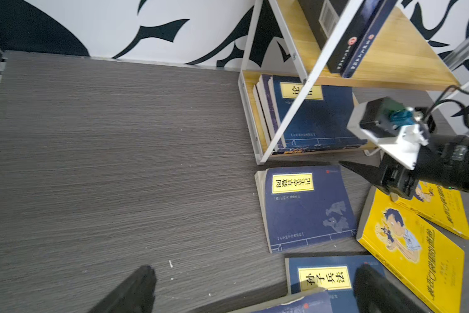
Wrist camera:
> After exchanging the two side halves of this picture, would the right half contain the yellow cartoon book near (412,249)?
no
> In this photo, which way should my eyes move to go from the dark blue portrait book near (302,194) to the yellow cartoon book near (412,249), right or left?
right
> If the wrist camera were remounted upside down, on which side of the dark blue portrait book near (302,194) would the gripper show up in its photos, left or right?
right
> If y coordinates were measured upward from the bottom edge of the photo, which of the dark blue portrait book near (302,194) or the yellow cartoon book near (412,249) would have the larger y?
the dark blue portrait book
